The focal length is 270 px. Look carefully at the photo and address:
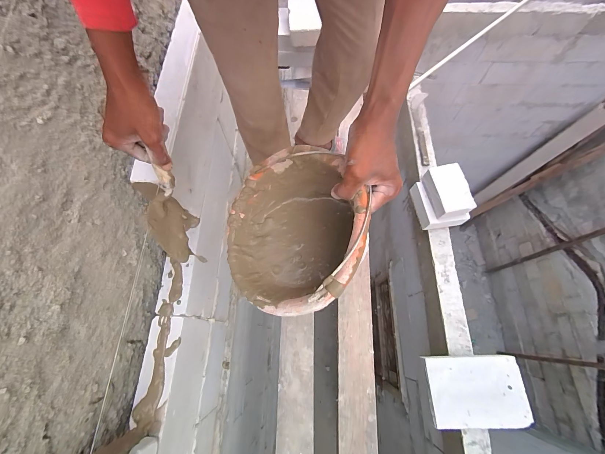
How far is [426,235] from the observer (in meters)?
1.17

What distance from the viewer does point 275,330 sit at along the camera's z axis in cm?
227.8

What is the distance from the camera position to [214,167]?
83.5 centimetres

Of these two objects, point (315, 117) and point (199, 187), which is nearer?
point (199, 187)

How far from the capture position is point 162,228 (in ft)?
1.61

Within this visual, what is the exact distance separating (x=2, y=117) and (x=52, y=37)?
0.576 feet

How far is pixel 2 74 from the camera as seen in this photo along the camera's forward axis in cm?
36.4

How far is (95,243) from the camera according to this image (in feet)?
1.73

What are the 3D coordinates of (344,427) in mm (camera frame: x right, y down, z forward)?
(125, 596, 787)

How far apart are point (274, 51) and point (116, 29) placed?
283mm

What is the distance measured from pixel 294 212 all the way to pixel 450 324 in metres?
0.88

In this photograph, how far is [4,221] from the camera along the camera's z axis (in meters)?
0.37

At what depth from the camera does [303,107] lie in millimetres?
1257

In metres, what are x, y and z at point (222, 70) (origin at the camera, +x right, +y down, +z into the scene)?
(-0.158, -0.310, 0.525)

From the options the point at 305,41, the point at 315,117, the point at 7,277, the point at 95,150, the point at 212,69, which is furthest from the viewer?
the point at 305,41

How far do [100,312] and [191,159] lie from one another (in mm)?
391

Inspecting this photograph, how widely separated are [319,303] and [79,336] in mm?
482

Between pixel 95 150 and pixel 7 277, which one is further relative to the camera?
pixel 95 150

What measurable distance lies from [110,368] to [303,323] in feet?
1.75

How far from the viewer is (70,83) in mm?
465

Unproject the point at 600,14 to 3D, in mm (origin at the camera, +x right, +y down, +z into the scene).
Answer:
(1872, -1335, 1668)

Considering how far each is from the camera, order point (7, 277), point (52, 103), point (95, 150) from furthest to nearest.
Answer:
point (95, 150) → point (52, 103) → point (7, 277)

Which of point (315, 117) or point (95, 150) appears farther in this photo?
point (315, 117)
